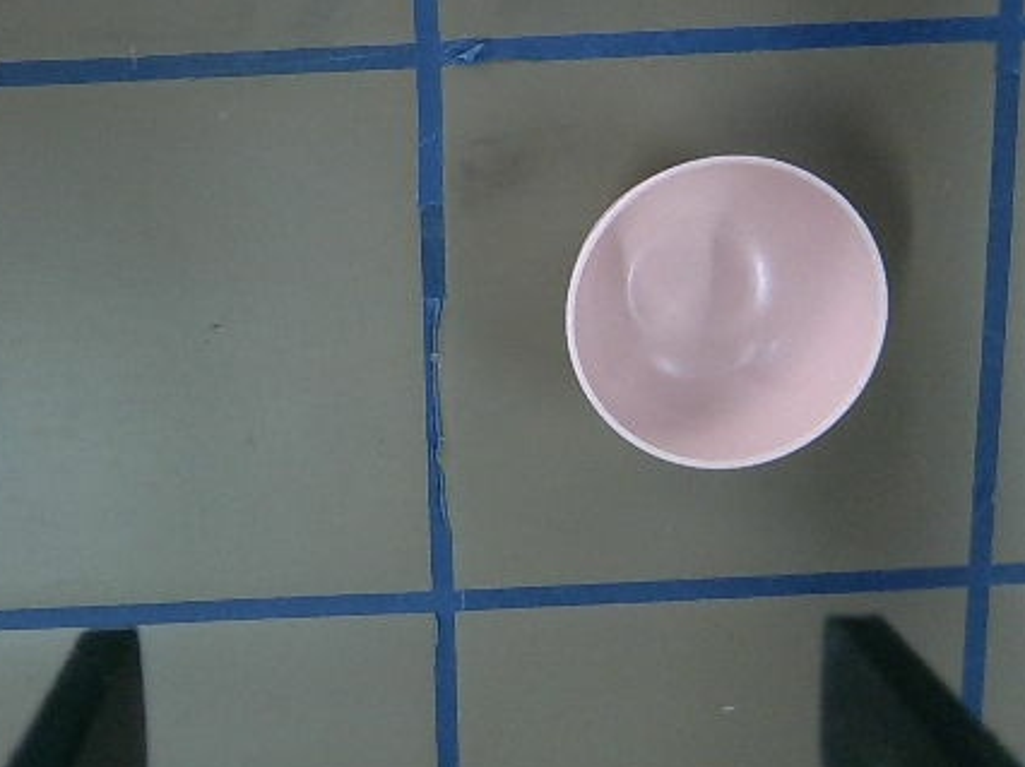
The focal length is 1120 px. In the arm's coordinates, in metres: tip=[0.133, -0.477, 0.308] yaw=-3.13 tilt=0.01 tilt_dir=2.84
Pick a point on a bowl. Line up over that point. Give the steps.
Bowl: at (727, 313)
Where the gripper would land: (418, 306)
Gap right in the image ≈ 0.128 m
Gap up in the image ≈ -0.005 m
Image right, in the arm's axes = (cos(yaw), sin(yaw)) = (cos(-3.13), sin(-3.13)) = (-1.000, -0.012)
Image up, in the arm's axes = (-sin(yaw), cos(yaw)) = (0.012, -1.000)
Move = gap right · image right + gap up · image up = 0.128 · (-1.000, -0.012) + (-0.005) · (0.012, -1.000) = (-0.128, 0.003) m
New position = tip + move = (0.133, -0.477) + (-0.128, 0.003) = (0.005, -0.474) m
Length of the move = √((-0.128)² + 0.003²) = 0.128 m
Already lined up (within 0.02 m)? 0.128 ≥ 0.02, so no
